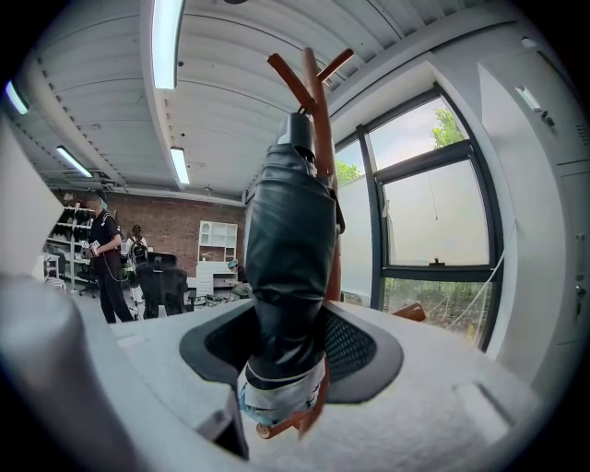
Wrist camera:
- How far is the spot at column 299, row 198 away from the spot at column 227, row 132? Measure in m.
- ~2.303m
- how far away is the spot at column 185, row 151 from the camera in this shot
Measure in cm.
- Around 186.5cm.
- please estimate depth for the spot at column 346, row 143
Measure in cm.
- 143.0cm or so.
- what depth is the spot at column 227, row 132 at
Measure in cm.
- 161.9cm from the camera.
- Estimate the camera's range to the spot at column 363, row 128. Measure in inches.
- About 47.1in from the camera.
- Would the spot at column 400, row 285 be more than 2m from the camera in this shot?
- No
